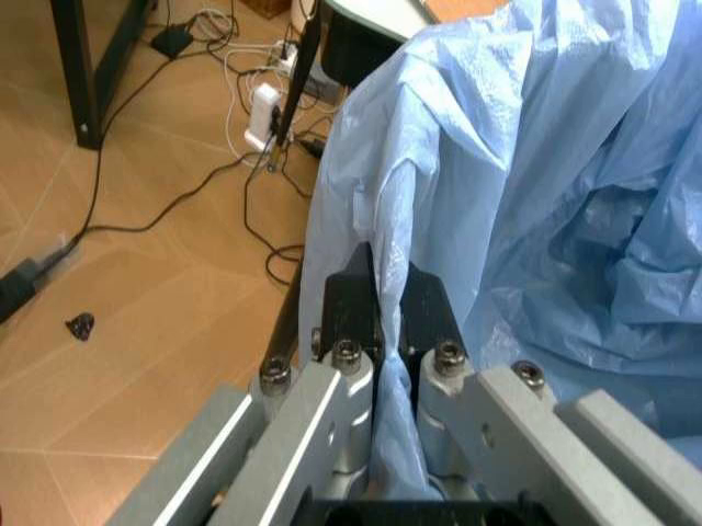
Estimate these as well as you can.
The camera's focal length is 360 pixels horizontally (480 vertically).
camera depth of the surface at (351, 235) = 130 millimeters
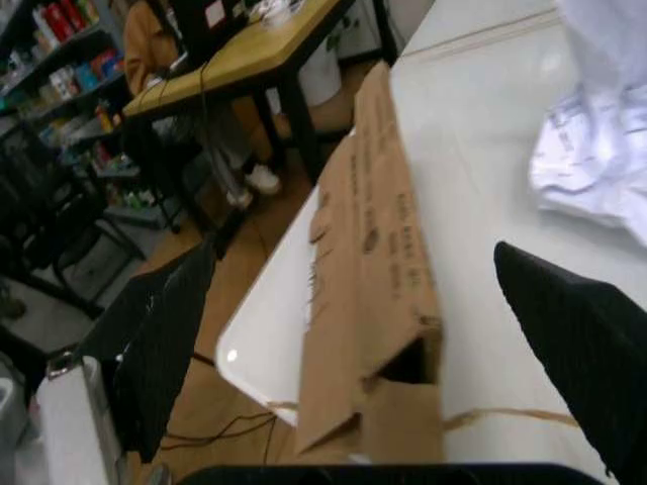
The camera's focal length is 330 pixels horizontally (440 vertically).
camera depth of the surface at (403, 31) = 2012 millimeters
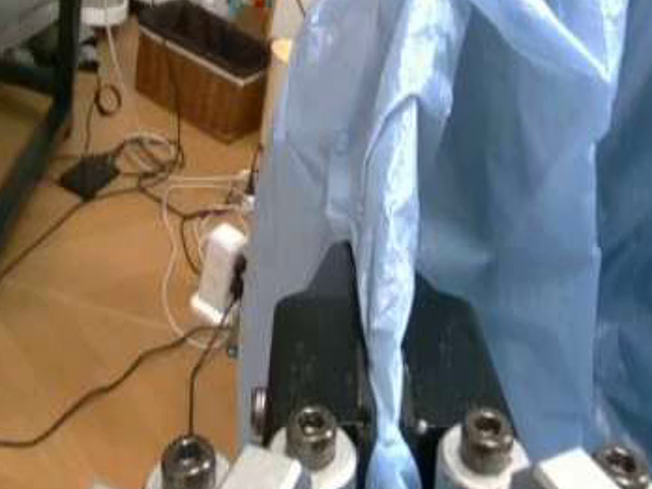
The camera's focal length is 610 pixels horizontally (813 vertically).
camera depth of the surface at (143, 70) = 2067 millimeters
